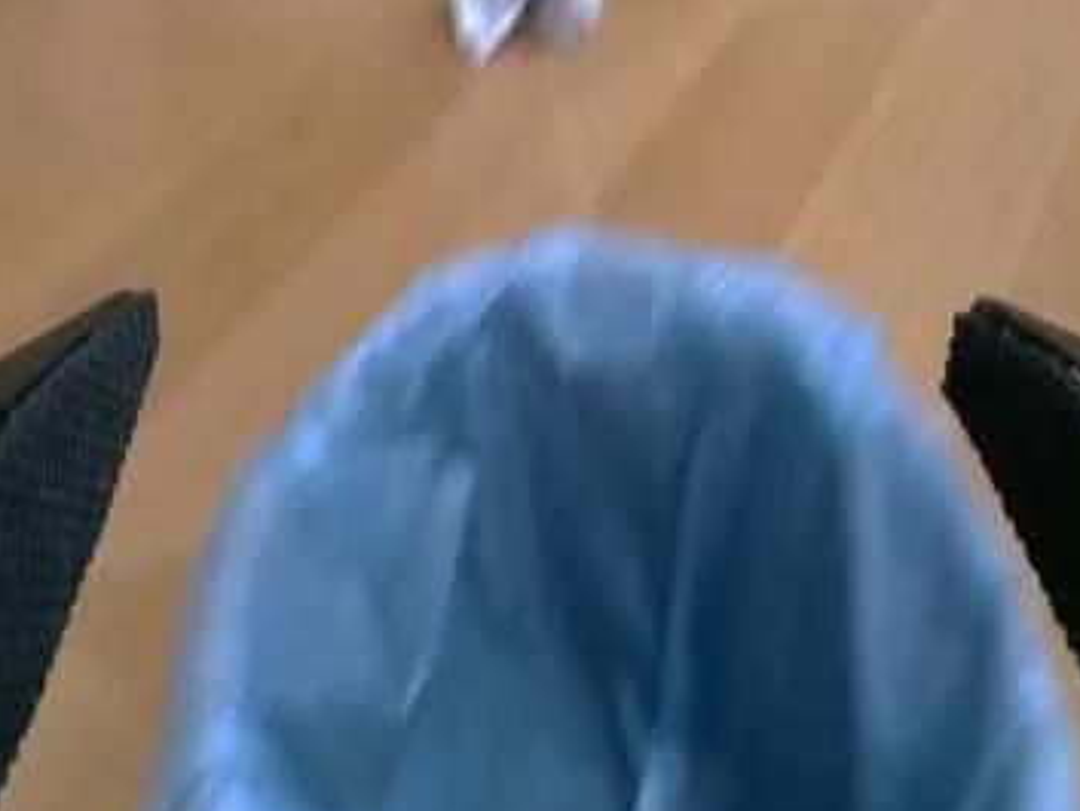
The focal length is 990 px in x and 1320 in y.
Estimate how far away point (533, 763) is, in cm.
46.5
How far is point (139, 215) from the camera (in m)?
0.78
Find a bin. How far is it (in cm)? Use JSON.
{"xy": [619, 650], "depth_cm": 45.9}
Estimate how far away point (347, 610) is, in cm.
36.6
